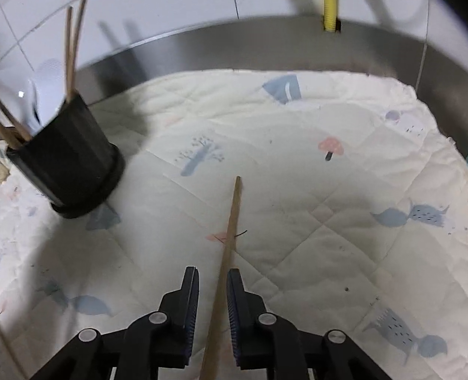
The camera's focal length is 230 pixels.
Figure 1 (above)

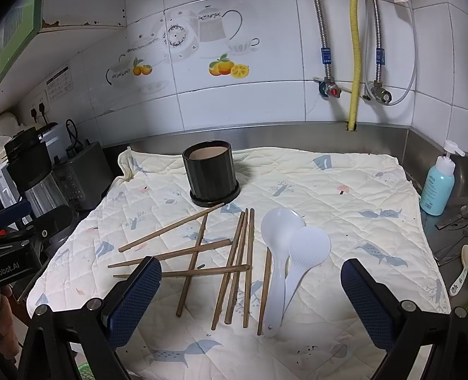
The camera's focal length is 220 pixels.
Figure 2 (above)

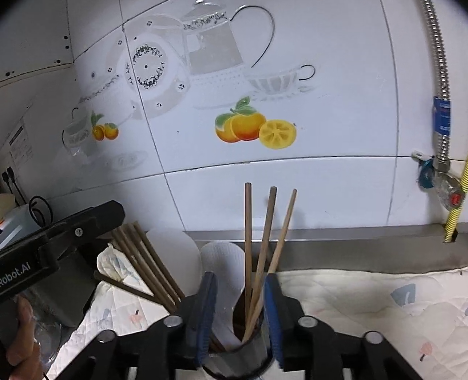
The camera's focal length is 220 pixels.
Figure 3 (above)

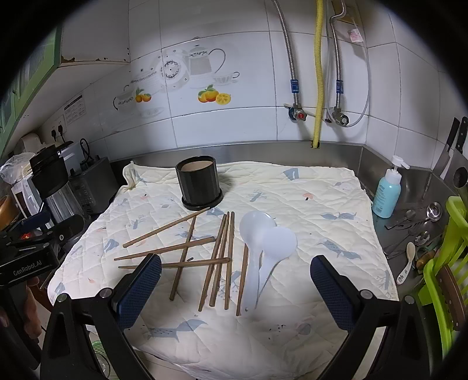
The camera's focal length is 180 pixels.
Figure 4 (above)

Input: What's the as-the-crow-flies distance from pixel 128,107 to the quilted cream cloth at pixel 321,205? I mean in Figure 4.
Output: 0.70 m
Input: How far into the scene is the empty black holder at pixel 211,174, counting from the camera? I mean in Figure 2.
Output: 0.42 m
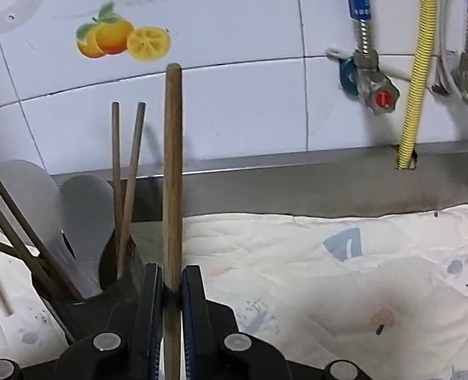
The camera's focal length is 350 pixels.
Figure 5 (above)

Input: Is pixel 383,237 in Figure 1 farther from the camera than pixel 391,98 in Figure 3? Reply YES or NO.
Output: NO
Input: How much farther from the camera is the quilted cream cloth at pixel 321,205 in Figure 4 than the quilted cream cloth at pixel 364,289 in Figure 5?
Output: 0.06 m
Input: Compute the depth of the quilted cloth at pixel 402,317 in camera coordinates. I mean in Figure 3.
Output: 0.22 m
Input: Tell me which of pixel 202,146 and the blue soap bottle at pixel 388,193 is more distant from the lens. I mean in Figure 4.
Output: Pixel 202,146
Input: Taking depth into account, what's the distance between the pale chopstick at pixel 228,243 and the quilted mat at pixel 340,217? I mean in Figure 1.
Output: 0.09 m
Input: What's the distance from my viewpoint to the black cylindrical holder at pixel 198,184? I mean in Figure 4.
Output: 0.42 m
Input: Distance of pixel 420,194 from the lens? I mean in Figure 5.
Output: 0.40 m
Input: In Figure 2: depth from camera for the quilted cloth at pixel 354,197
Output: 0.40 m
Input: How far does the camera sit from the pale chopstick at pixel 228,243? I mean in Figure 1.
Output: 0.17 m
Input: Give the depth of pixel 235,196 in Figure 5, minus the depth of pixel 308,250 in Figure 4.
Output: 0.09 m
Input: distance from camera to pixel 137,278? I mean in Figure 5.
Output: 0.29 m
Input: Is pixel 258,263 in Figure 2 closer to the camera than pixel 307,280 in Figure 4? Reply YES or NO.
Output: NO
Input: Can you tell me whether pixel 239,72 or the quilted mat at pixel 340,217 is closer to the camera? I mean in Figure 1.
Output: The quilted mat at pixel 340,217
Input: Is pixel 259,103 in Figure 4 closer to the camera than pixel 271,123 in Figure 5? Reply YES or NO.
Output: NO
